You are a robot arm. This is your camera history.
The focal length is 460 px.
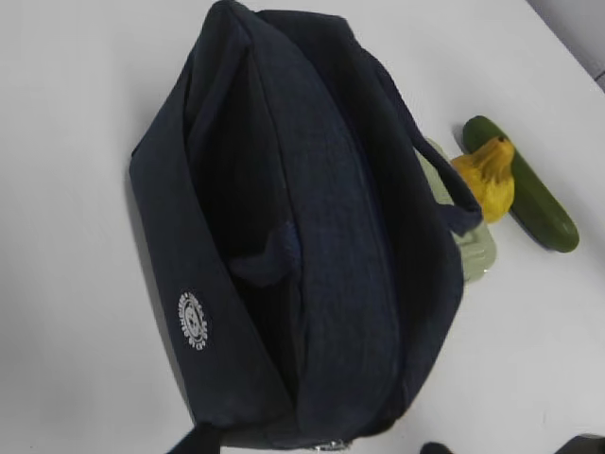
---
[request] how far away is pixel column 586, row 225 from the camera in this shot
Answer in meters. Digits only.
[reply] 0.57
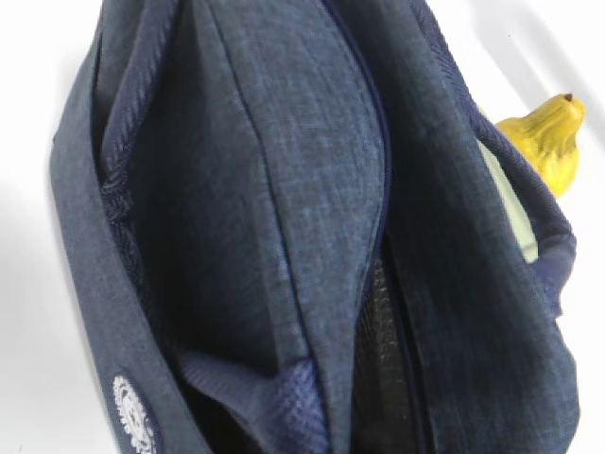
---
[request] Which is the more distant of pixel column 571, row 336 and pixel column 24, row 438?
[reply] pixel column 571, row 336
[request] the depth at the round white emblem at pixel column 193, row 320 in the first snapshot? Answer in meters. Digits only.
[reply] 0.29
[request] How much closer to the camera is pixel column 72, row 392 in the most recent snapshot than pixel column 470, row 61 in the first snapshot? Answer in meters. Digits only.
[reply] 0.40
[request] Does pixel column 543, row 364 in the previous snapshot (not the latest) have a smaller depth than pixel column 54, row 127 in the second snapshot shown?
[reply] No
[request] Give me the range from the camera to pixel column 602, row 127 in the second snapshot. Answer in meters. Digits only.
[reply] 0.48
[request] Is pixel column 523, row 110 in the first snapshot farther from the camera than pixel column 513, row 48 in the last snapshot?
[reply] Yes
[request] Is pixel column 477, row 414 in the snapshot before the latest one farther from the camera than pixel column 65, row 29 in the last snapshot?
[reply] Yes
